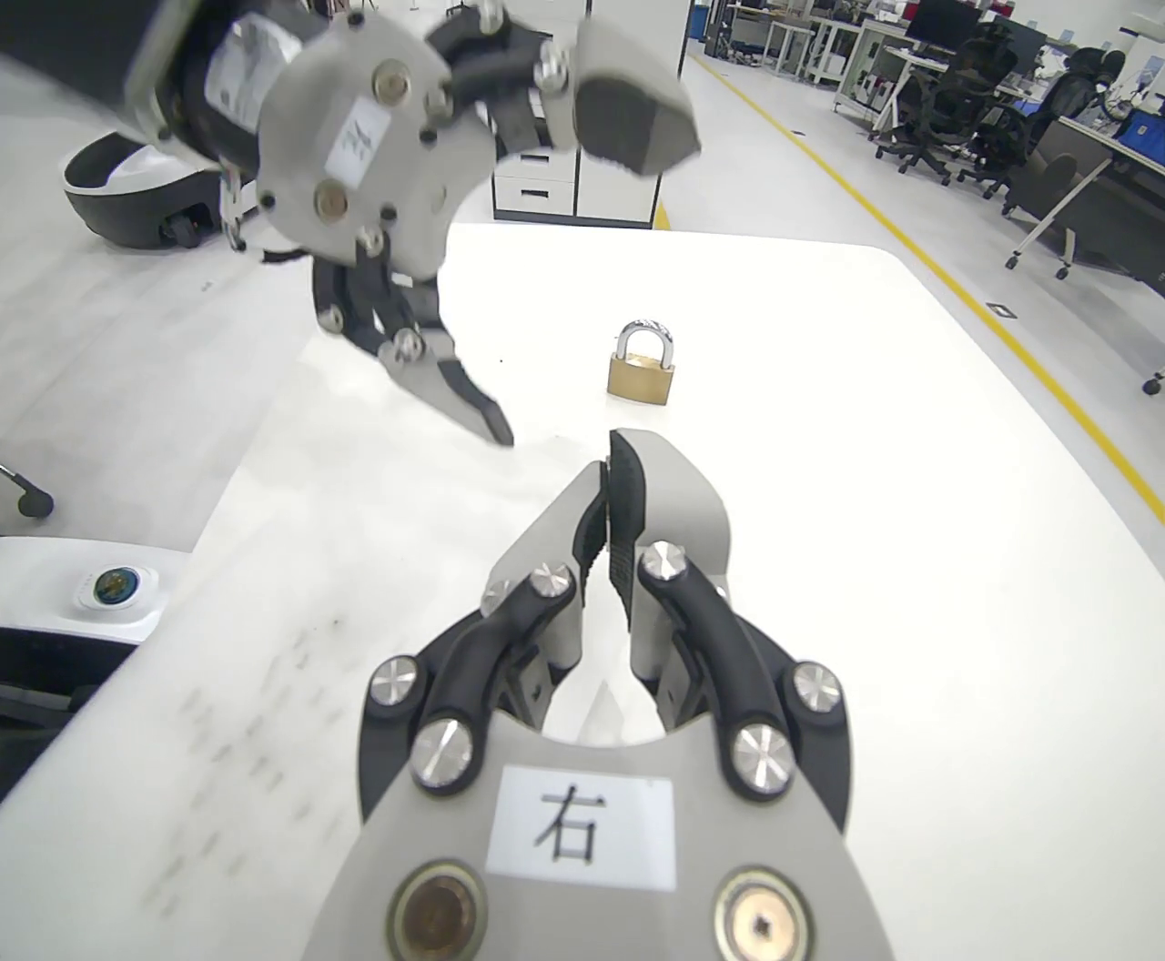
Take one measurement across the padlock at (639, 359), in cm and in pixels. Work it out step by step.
True size ≈ 4.2 cm
Opposite edges: (613, 354), (673, 367)
Apparent size = √((673 - 613)² + (367 - 354)²) = 61 px
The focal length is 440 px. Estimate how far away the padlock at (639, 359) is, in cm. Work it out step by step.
Distance from the camera = focal length · true size / apparent size = 440 · 4.2 / 61 = 30.3 cm
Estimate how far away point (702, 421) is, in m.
0.30
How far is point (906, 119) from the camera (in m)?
3.23
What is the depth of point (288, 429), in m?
0.28
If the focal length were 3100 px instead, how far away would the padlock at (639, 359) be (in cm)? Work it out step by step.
Distance from the camera = focal length · true size / apparent size = 3100 · 4.2 / 61 = 213.4 cm
